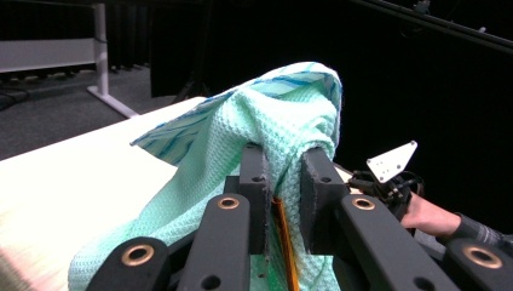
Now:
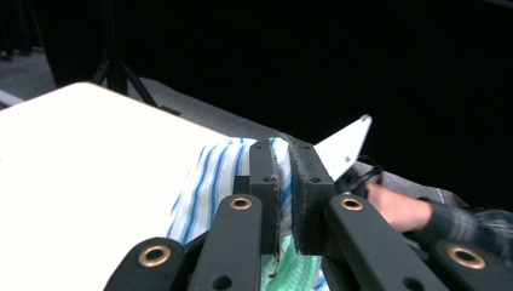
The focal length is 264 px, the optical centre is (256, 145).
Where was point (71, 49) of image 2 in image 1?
[169, 69]
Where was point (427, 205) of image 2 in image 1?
[458, 217]
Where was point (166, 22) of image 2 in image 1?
[246, 56]
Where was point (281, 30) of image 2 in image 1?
[345, 72]
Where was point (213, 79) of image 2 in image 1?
hidden
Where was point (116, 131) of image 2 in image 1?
hidden
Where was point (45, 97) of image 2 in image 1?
[182, 103]
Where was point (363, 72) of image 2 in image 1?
[418, 116]
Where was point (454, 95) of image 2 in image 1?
[511, 148]
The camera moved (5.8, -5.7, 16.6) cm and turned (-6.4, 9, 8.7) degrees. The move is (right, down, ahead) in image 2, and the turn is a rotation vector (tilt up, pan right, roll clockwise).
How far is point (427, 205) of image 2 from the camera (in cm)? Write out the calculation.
In image 1: (458, 217)
Lens distortion: small
Corrected for the turn = (458, 217) rotated by (6.4, -9, -8.7) degrees = (402, 156)
Shift in y = 156 - 205 = -49 px
Pixels from centre = 156 - 145 = 11 px
Depth = (focal length * move down - pixels from centre * move ahead) / shift = (264 * (-5.7) - 11 * 16.6) / (-49) = (-1504.8 - 182.6) / (-49) = -1687.4 / (-49) = 34.4 cm
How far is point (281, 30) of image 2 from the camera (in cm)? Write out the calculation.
In image 1: (345, 72)
Lens distortion: small
Corrected for the turn = (345, 72) rotated by (6.4, -9, -8.7) degrees = (289, 33)
Shift in x = 289 - 281 = 8 px, too small to triangulate
Depth ~ 110.9 cm
